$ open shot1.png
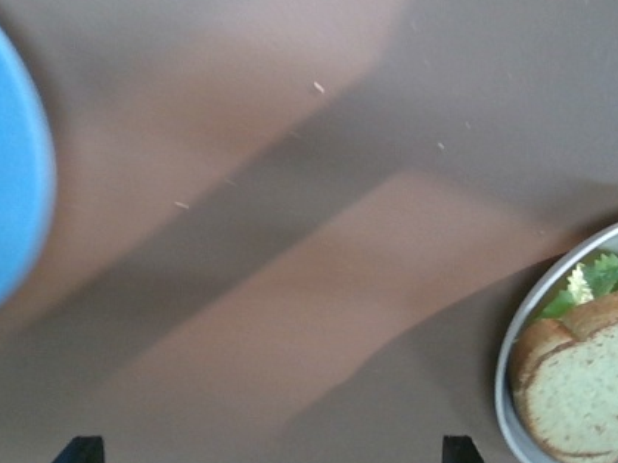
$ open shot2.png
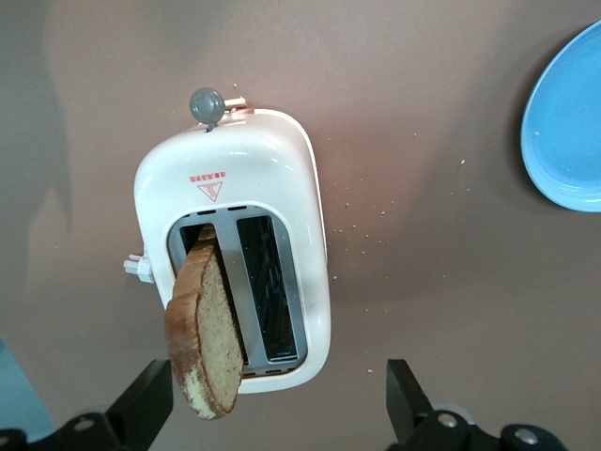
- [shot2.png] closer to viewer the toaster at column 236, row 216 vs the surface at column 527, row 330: The toaster at column 236, row 216.
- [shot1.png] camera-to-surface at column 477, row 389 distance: 35.7 cm.
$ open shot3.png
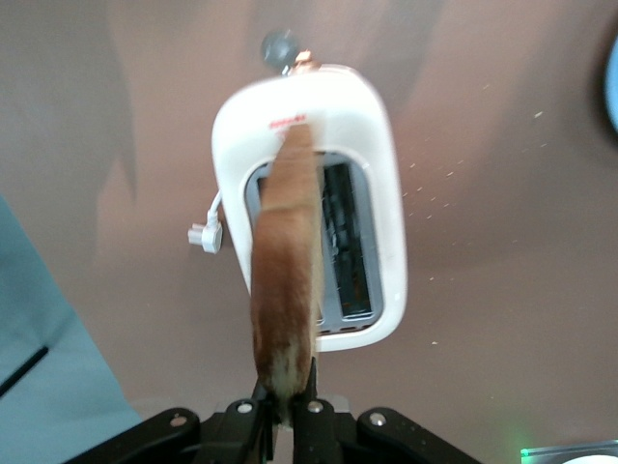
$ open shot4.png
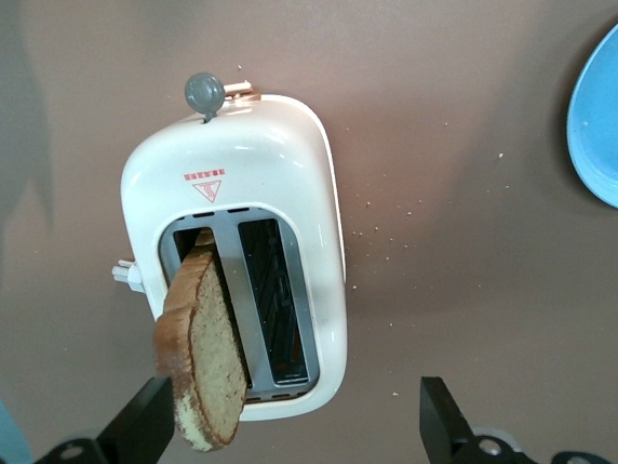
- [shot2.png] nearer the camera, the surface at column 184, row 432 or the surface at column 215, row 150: The surface at column 215, row 150.
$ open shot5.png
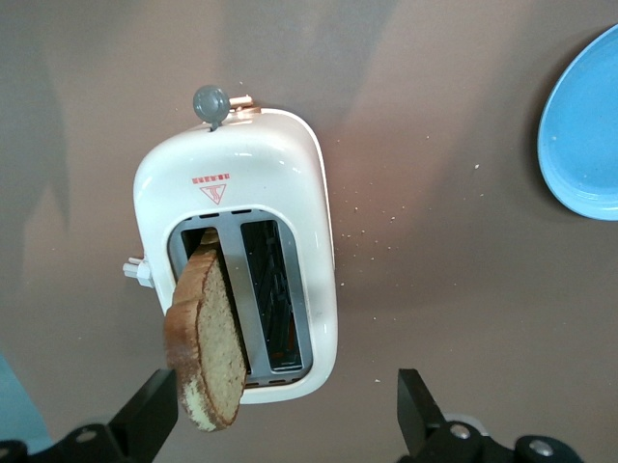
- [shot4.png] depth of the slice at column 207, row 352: 24.3 cm.
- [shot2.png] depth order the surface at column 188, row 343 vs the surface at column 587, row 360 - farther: The surface at column 587, row 360.
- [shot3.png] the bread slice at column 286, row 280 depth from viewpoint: 11.3 cm.
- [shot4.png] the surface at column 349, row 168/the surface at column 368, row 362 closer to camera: The surface at column 349, row 168.
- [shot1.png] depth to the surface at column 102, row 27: 25.3 cm.
